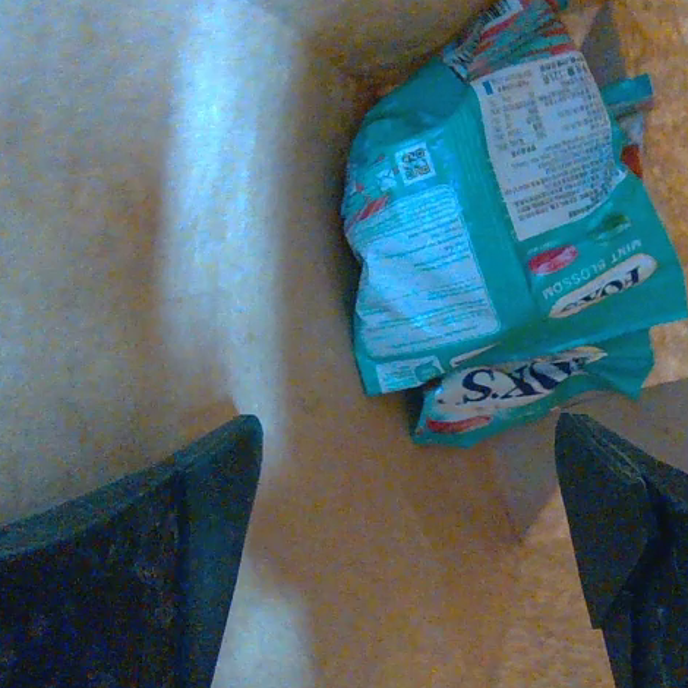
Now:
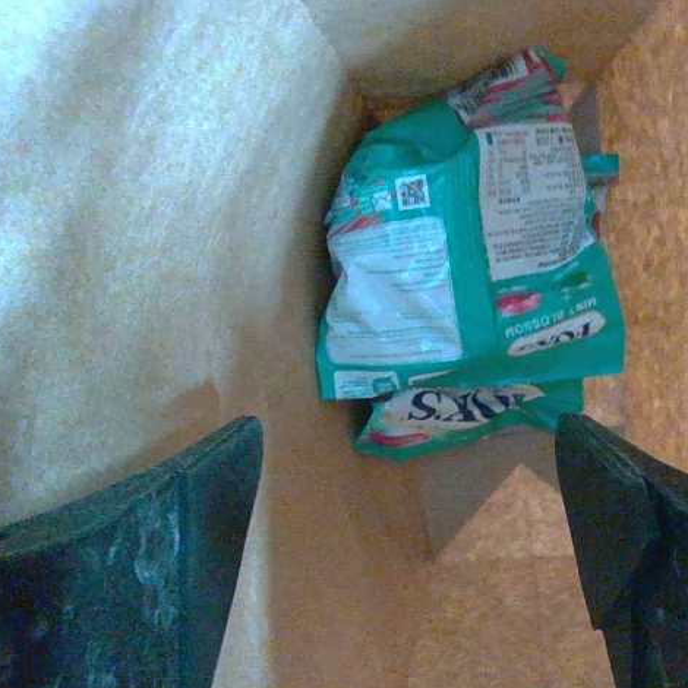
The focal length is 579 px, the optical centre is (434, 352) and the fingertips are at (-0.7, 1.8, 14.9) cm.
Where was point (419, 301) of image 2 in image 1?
[444, 277]
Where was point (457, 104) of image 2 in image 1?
[453, 60]
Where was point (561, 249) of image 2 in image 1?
[592, 192]
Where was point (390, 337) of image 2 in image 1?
[422, 320]
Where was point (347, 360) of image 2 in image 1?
[385, 352]
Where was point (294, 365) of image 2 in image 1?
[330, 365]
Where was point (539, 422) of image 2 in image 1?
[609, 384]
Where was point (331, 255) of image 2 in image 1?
[351, 247]
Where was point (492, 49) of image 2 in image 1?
out of view
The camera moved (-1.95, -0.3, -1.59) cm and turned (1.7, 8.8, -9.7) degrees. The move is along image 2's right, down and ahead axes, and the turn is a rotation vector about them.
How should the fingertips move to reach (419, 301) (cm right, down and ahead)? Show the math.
Same point in image 1: (444, 277)
Lens distortion: small
Corrected for the turn = (444, 277) rotated by (-1.7, -8.8, 9.7) degrees = (366, 289)
Parallax in x = 366 - 419 = -53 px
Pixels from centre = 366 - 434 = -68 px
Depth = (focal length * move right - pixels from centre * move ahead) / parallax = (579 * (-1.95) - (-68) * (-1.59)) / (-53) = (-1129.05 - 108.12) / (-53) = -1237.17 / (-53) = 23.3 cm
Right of the camera = (x - centre x) * depth / focal length = (419 - 434) * 23.3 / 579 = -0.6 cm
Down from the camera = (y - centre y) * depth / focal length = (301 - 352) * 23.3 / 579 = -2.1 cm
From the fingertips = (right, down, depth) - fingertips = (-0.6, -2.1, 23.3) - (-0.7, 1.8, 14.9) = (0.1, -3.9, 8.4) cm
Would the fingertips close on that exact spot? no
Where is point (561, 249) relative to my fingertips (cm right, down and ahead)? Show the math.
Same point in image 1: (592, 192)
Lens distortion: small
Corrected for the turn = (592, 192) rotated by (-1.7, -8.8, 9.7) degrees = (521, 235)
Parallax in x = 521 - 561 = -40 px
Pixels from centre = 521 - 434 = 87 px
Depth = (focal length * move right - pixels from centre * move ahead) / parallax = (579 * (-1.95) - 87 * (-1.59)) / (-40) = (-1129.05 - (-138.33)) / (-40) = -990.72 / (-40) = 24.8 cm
Right of the camera = (x - centre x) * depth / focal length = (561 - 434) * 24.8 / 579 = 5.4 cm
Down from the camera = (y - centre y) * depth / focal length = (249 - 352) * 24.8 / 579 = -4.4 cm
From the fingertips = (right, down, depth) - fingertips = (5.4, -4.4, 24.8) - (-0.7, 1.8, 14.9) = (6.1, -6.2, 9.9) cm
Would the fingertips close on that exact spot? no
